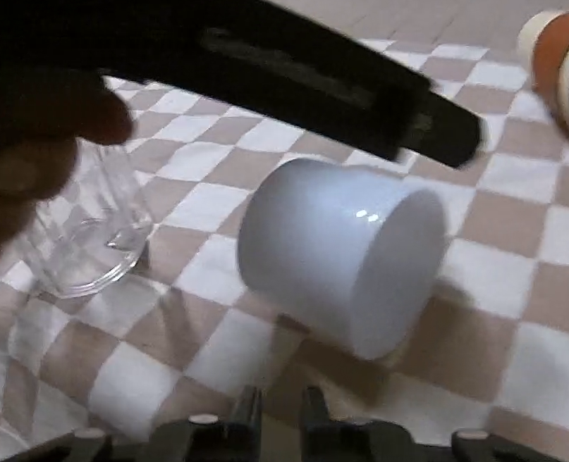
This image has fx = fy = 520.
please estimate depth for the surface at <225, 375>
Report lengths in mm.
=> about 207 millimetres
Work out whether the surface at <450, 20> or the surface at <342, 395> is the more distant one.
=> the surface at <450, 20>
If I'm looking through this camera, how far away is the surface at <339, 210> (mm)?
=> about 163 millimetres
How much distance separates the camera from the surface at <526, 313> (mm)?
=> about 194 millimetres
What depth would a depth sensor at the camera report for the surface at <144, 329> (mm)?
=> about 236 millimetres
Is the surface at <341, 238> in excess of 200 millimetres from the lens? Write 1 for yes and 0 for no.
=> 0
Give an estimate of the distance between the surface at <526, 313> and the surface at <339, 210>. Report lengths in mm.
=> about 94 millimetres
